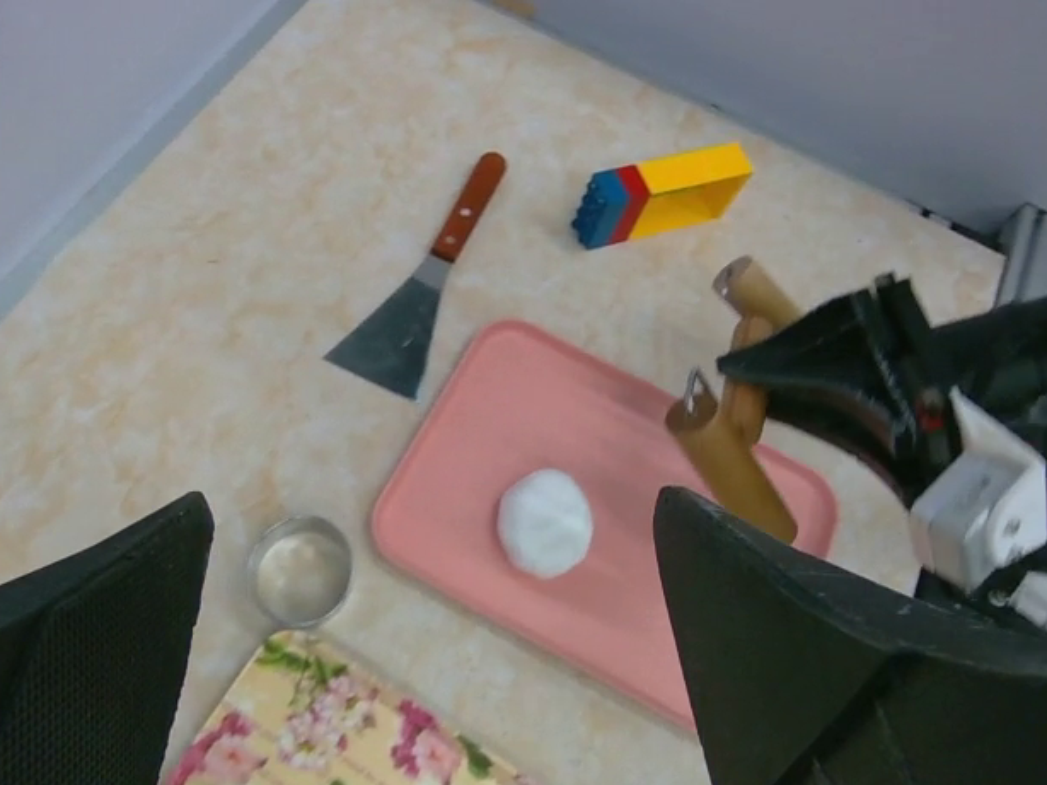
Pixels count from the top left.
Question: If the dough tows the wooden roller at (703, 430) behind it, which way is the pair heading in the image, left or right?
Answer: left

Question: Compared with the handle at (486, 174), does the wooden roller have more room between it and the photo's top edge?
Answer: yes

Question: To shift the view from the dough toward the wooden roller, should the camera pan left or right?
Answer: right

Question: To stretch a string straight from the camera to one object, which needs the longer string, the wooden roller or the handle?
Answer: the handle

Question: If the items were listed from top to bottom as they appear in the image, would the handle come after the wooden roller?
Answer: no

